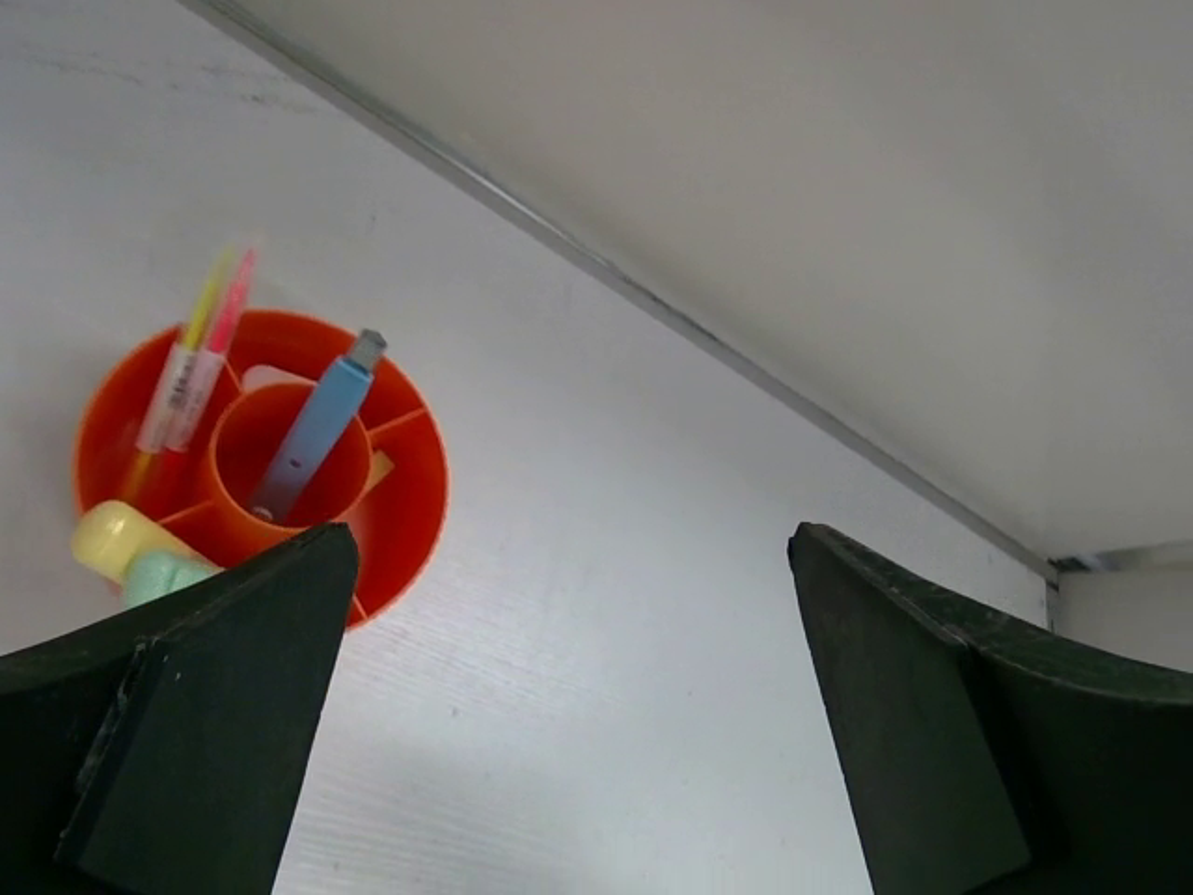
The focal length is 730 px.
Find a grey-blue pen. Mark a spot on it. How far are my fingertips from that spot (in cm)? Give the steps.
Where the fingertips would meet: at (573, 537), depth ≈ 14.9 cm
Grey-blue pen: at (342, 390), depth ≈ 29.4 cm
Ahead = object depth - fingertip depth = 29.4 - 14.9 = 14.5 cm
Right of the fingertips ≈ -9.9 cm
Down from the fingertips ≈ -4.3 cm
Straight-line distance = √(ahead² + right² + down²) = √(14.5² + (-9.9)² + (-4.3)²) = 18.1 cm
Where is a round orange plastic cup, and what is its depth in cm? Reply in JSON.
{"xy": [196, 502], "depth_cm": 30.5}
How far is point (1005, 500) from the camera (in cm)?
77.1
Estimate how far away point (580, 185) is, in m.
0.537
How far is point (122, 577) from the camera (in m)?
0.254
